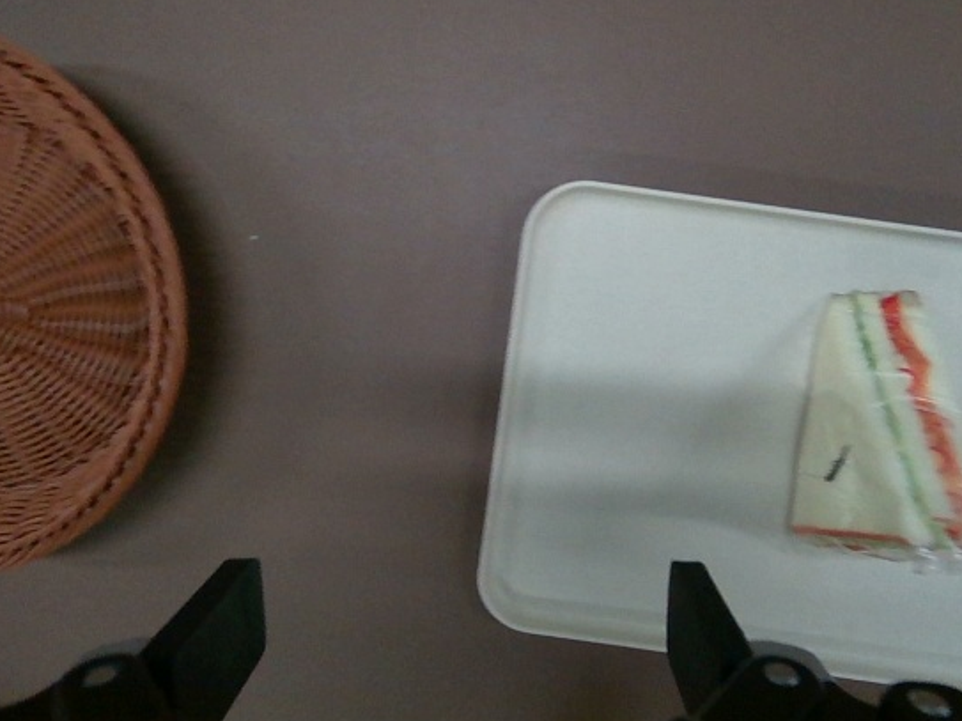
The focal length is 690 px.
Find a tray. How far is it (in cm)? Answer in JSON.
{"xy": [668, 309], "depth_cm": 39.1}
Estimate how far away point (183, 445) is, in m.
0.415
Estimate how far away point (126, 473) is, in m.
0.362
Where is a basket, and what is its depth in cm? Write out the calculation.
Pixel: (66, 277)
Endpoints: (68, 84), (68, 541)
Apparent size = 541 − 84 = 457 px
True size ≈ 23.8 cm
Depth = focal length × true size ÷ apparent size = 690 × 23.8 ÷ 457 = 35.9 cm
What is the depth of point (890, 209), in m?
0.381
